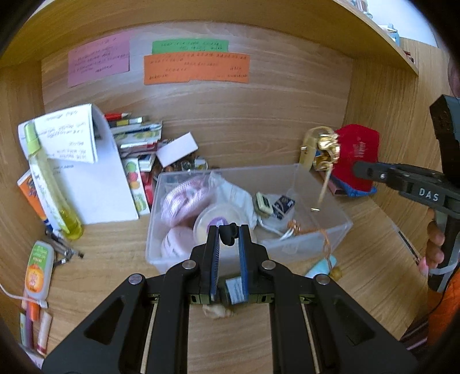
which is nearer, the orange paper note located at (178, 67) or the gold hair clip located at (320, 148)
gold hair clip
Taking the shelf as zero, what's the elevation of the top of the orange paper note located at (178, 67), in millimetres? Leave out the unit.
261
